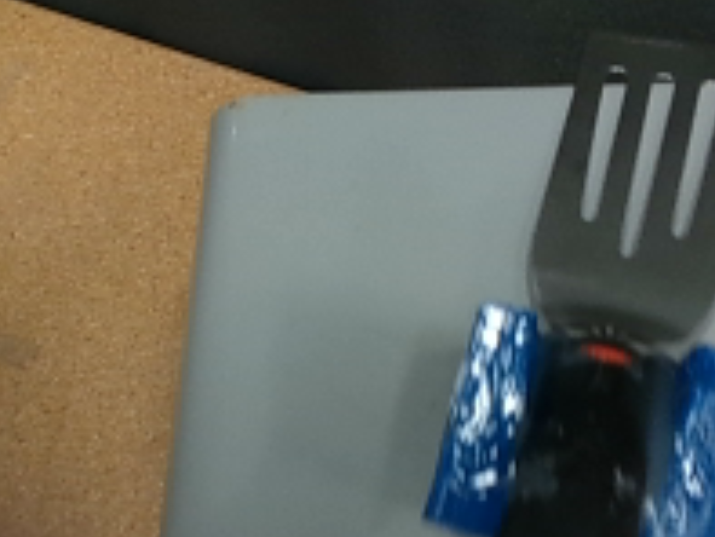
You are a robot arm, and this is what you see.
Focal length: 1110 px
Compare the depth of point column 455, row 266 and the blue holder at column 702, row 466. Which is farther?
point column 455, row 266
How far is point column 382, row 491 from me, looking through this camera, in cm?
23.5
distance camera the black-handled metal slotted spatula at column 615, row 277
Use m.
0.251
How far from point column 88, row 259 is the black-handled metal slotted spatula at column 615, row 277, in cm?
36.9
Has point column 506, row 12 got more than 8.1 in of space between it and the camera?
Yep
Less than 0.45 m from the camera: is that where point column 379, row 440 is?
Yep
